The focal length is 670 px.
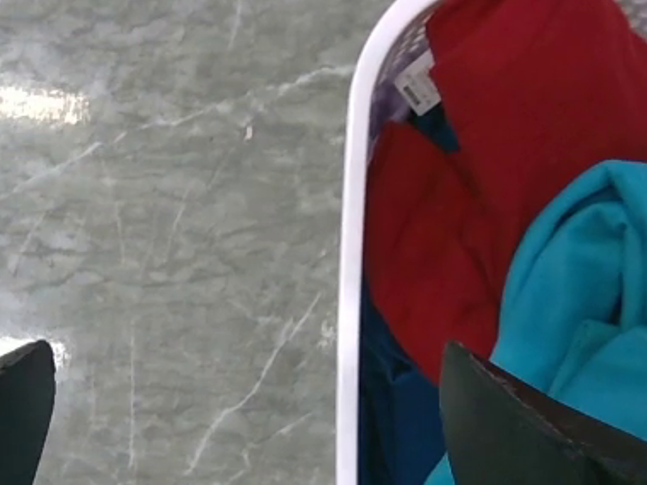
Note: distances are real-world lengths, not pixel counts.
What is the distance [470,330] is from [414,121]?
0.11m

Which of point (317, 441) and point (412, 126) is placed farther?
point (317, 441)

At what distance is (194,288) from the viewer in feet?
1.25

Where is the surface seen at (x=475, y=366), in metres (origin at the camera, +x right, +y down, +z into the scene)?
(0.028, 0.023, 0.127)

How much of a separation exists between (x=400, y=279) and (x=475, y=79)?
0.10 meters

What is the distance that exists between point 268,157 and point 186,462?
0.18m

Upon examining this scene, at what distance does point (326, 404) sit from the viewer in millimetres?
395

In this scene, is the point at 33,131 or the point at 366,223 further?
the point at 33,131

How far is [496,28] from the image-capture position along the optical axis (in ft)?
0.92

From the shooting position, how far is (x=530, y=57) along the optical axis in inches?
10.88

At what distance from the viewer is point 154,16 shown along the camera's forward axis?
0.37 metres

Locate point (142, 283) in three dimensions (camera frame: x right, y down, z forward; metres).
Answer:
(-0.104, 0.023, 0.375)

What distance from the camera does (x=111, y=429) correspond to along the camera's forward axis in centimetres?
37.8

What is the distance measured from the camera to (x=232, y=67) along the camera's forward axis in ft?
1.23

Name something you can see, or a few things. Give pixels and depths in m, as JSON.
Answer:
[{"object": "white basket", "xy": [348, 383], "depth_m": 0.303}]

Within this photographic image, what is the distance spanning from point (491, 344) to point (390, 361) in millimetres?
52

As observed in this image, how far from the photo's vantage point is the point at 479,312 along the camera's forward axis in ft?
0.99

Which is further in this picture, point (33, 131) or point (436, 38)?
point (33, 131)
